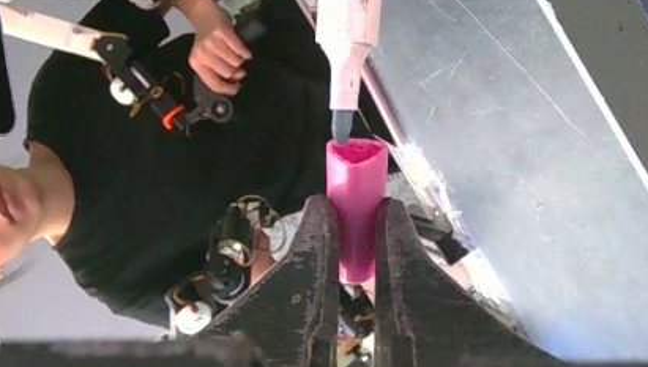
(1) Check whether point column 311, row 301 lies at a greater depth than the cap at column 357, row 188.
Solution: no
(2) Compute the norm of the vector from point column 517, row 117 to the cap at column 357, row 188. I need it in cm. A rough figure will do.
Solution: about 29 centimeters
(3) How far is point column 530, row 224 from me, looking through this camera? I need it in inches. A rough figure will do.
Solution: about 19 inches
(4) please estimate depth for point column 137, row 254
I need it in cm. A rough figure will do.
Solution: about 103 centimeters
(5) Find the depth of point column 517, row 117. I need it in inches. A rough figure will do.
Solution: about 16 inches
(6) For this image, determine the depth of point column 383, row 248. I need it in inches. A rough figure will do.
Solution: about 4 inches
